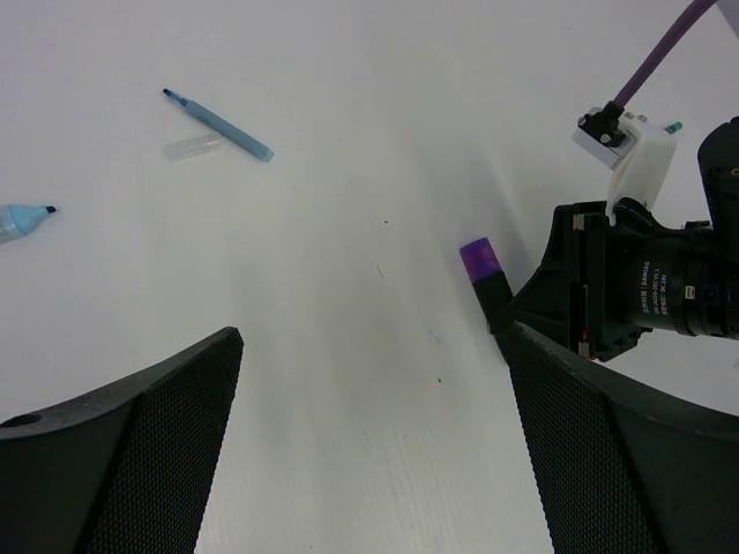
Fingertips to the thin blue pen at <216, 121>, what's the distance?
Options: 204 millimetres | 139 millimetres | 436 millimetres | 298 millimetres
298 millimetres
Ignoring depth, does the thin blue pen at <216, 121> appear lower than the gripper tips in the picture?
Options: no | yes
no
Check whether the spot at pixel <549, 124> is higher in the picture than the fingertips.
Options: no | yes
yes
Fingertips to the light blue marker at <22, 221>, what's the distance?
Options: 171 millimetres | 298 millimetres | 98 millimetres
298 millimetres
